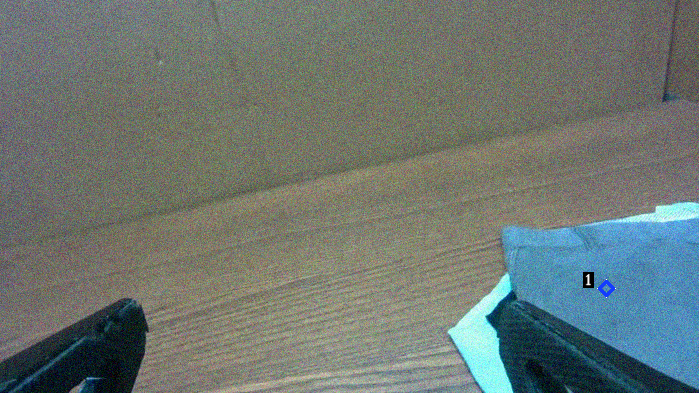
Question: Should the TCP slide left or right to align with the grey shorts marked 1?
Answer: Right.

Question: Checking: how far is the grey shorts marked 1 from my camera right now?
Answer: Roughly 30.1 cm.

